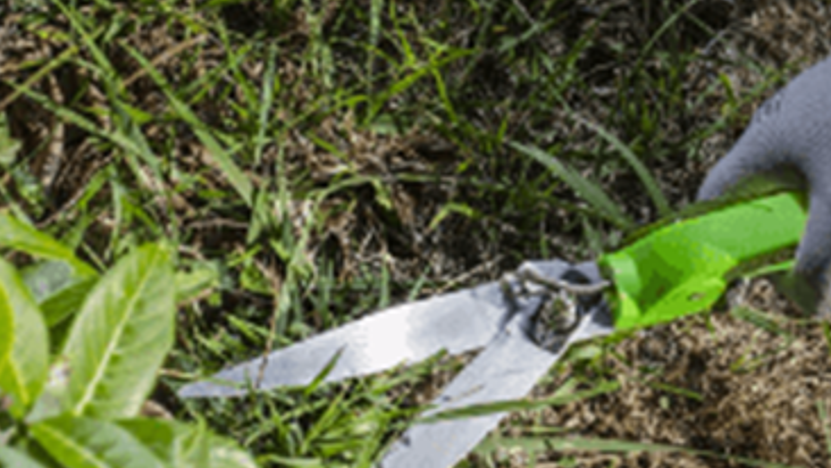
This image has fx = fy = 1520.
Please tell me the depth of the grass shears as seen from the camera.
0.603 m
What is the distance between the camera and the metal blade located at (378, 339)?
0.598 m
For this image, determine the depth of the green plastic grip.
0.575 m
